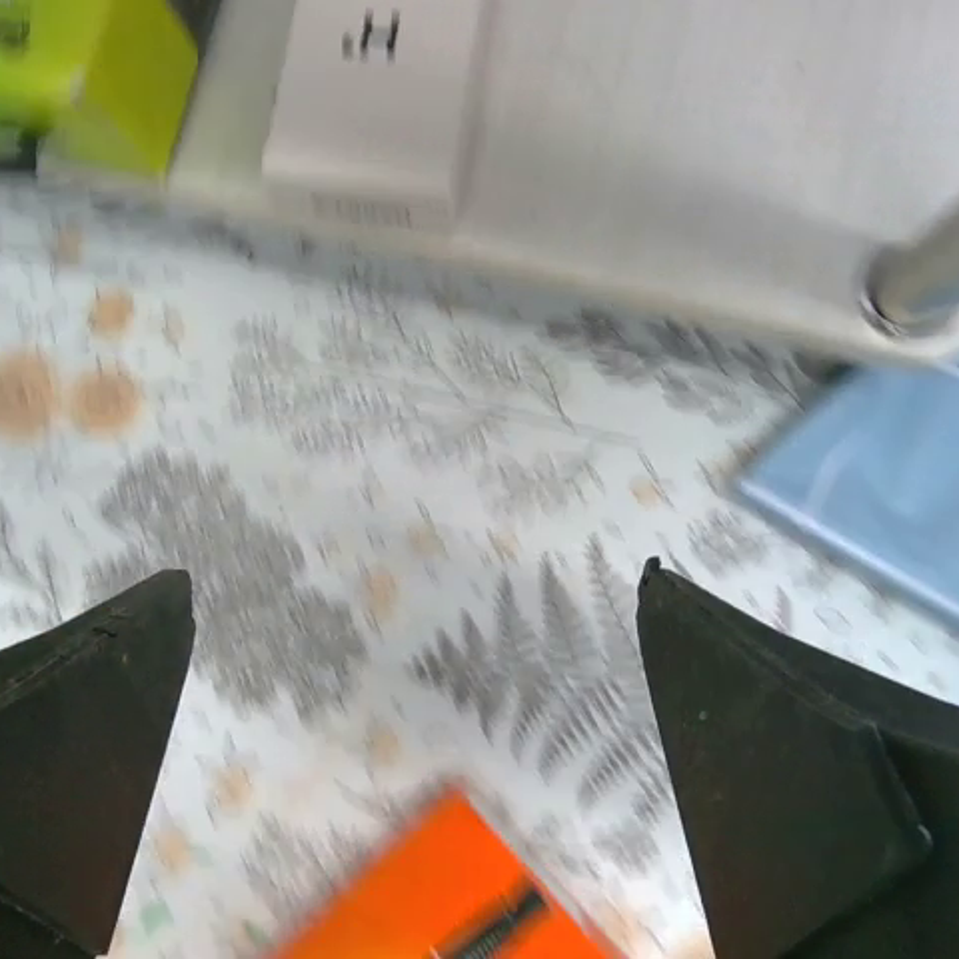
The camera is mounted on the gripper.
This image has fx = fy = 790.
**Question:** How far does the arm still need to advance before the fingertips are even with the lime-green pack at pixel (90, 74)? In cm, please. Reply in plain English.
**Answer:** Projected onto the approach axis, the distance from the fingertips to the lime-green pack at pixel (90, 74) comes to 14.8 centimetres.

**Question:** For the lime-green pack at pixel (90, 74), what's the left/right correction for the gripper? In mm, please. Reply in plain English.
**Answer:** The left/right displacement of the lime-green pack at pixel (90, 74) relative to the tool tip is 93 millimetres to the left.

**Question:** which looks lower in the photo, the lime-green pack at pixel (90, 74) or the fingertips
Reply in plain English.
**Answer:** In the photo, the fingertips appear lower than the lime-green pack at pixel (90, 74).

